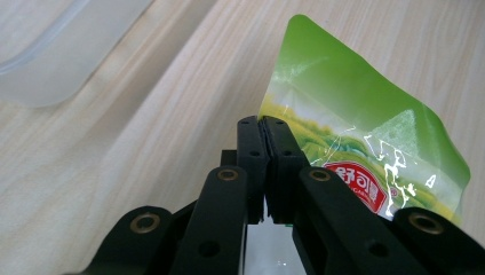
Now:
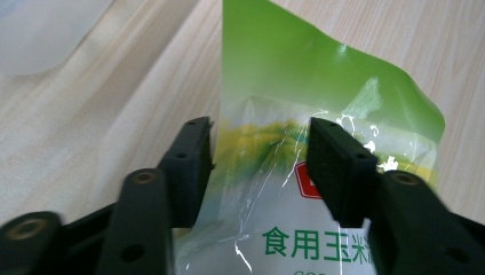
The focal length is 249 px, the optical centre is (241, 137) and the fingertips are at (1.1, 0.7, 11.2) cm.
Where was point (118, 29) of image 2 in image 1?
[119, 66]
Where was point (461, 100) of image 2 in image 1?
[445, 115]
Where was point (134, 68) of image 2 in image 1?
[132, 97]
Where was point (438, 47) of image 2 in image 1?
[416, 67]
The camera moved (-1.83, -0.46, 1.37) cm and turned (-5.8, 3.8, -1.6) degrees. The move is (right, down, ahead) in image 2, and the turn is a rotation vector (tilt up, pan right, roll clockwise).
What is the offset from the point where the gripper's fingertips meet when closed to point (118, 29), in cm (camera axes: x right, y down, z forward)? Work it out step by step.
Same point in image 1: (119, 66)
Lens distortion: small
Without the rotation = (119, 66) rotated by (5.8, -3.8, 1.6) degrees = (95, 31)
Disparity in x = 95 − 118 = -23 px
Pixels from centre = 95 − 241 = -146 px
Depth = (focal length × move right − pixels from centre × move ahead) ÷ disparity = (249 × (-1.83) − (-146) × 1.37) ÷ (-23) = (-455.67 − (-200.02)) ÷ (-23) = -255.65 ÷ (-23) = 11.1 cm
Right of the camera = (x − centre x) × depth ÷ focal length = (118 − 241) × 11.1 ÷ 249 = -5.5 cm
Down from the camera = (y − centre y) × depth ÷ focal length = (29 − 137) × 11.1 ÷ 249 = -4.8 cm
Offset = (right, down, depth) − fingertips = (-5.5, -4.8, 11.1) − (1.1, 0.7, 11.2) = (-6.6, -5.5, -0.1) cm
Between the fingers? no
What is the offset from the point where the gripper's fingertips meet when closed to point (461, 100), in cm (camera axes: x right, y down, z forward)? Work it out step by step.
Same point in image 1: (445, 115)
Lens distortion: small
Without the rotation = (445, 115) rotated by (5.8, -3.8, 1.6) degrees = (422, 96)
Disparity in x = 422 − 461 = -39 px
Pixels from centre = 422 − 241 = 181 px
Depth = (focal length × move right − pixels from centre × move ahead) ÷ disparity = (249 × (-1.83) − 181 × 1.37) ÷ (-39) = (-455.67 − 247.97) ÷ (-39) = -703.64 ÷ (-39) = 18.0 cm
Right of the camera ≈ 16.1 cm
Down from the camera ≈ -2.7 cm
Offset = (right, down, depth) − fingertips = (16.1, -2.7, 18.0) − (1.1, 0.7, 11.2) = (15.0, -3.4, 6.8) cm
Between the fingers? no
